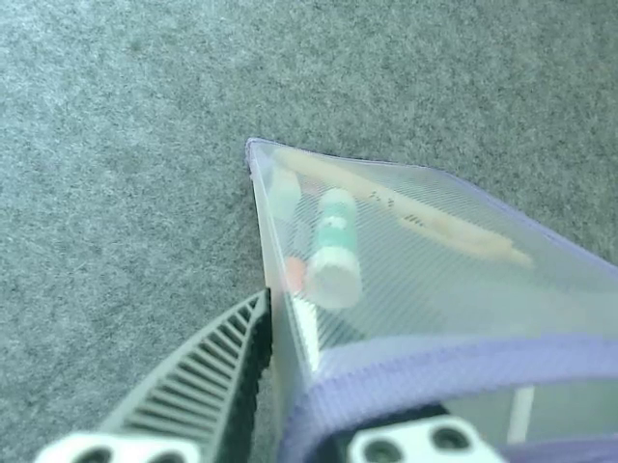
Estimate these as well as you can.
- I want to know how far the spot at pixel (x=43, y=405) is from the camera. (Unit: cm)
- 22.8 centimeters
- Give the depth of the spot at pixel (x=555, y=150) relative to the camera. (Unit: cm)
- 33.1 centimeters
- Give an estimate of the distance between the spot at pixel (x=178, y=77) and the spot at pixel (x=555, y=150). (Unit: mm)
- 275 millimeters
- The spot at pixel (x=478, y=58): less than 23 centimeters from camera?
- no
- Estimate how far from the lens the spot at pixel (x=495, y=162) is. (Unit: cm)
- 31.5 centimeters
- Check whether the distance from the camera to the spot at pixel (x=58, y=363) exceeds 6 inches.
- yes
